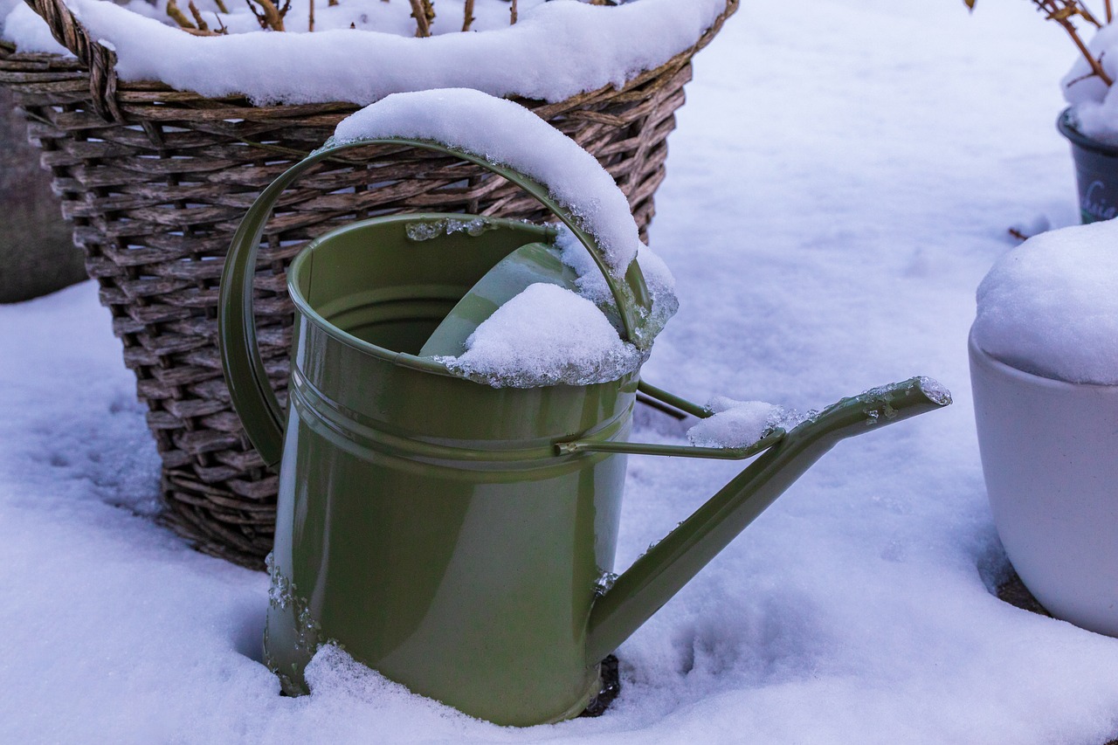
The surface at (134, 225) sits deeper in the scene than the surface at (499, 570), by 15.4cm.
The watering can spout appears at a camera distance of 81.8cm.
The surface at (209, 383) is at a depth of 101.8cm.
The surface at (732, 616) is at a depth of 96.1cm.
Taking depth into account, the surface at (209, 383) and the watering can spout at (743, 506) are 38.7cm apart.
